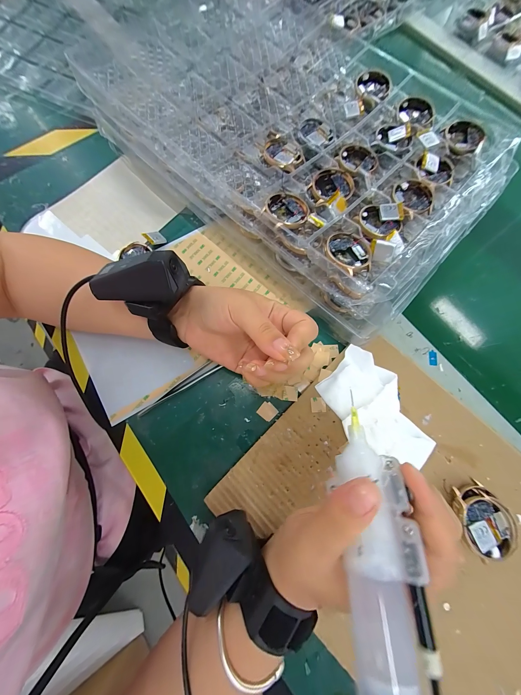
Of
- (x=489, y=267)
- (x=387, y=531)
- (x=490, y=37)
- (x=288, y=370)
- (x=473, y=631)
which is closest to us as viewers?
(x=387, y=531)

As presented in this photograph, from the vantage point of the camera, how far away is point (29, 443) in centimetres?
18.1

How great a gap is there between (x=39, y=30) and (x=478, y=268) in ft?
2.551

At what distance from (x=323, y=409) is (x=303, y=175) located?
267 mm

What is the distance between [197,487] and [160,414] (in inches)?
3.27

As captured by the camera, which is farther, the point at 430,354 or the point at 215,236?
the point at 215,236

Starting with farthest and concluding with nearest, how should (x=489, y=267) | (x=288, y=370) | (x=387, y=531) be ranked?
(x=489, y=267), (x=288, y=370), (x=387, y=531)

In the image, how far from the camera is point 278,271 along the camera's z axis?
0.278m

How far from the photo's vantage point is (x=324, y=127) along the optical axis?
0.932 feet

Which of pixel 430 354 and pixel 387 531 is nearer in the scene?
pixel 387 531

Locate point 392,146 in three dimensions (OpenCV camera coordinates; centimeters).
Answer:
(15.5, -23.7, 27.8)

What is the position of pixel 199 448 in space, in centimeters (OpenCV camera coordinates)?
(-6.3, 10.5, 24.6)

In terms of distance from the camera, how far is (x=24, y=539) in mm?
146

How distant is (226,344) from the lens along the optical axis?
0.690 feet

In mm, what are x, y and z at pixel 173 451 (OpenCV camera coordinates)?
(-90, 108, 245)

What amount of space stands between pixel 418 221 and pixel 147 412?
0.356 meters

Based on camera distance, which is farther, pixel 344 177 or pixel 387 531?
pixel 344 177

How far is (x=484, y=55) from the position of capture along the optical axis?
1.355ft

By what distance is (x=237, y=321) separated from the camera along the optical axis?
0.568 feet

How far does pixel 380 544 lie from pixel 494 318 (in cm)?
31.8

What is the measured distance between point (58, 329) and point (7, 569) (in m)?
0.209

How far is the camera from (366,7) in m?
0.419

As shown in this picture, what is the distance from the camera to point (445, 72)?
41.7 centimetres
